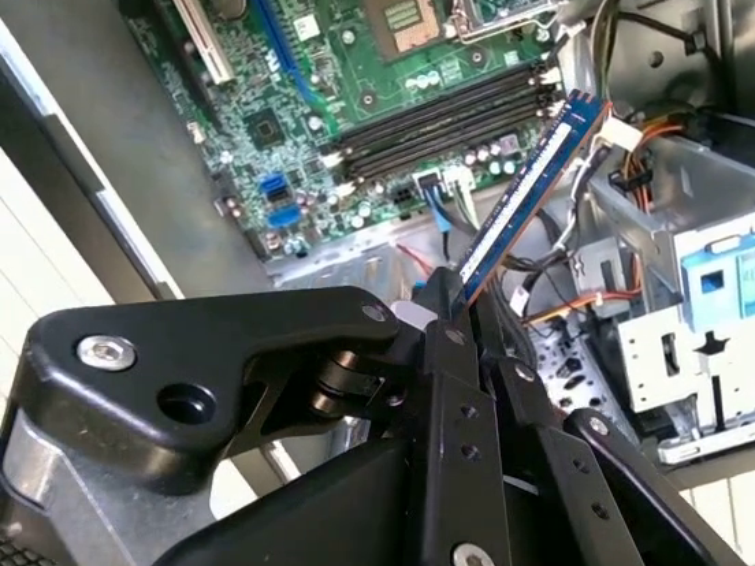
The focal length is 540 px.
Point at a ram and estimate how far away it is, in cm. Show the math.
Position in the image: (527, 185)
Edges: (462, 279), (595, 95)
Apparent size = √((595 - 462)² + (279 - 95)²) = 227 px
Actual size ≈ 5.6 cm
Depth = focal length · actual size / apparent size = 540 · 5.6 / 227 = 13.3 cm
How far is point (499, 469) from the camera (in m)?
0.083
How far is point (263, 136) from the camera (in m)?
0.361
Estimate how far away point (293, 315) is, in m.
0.095
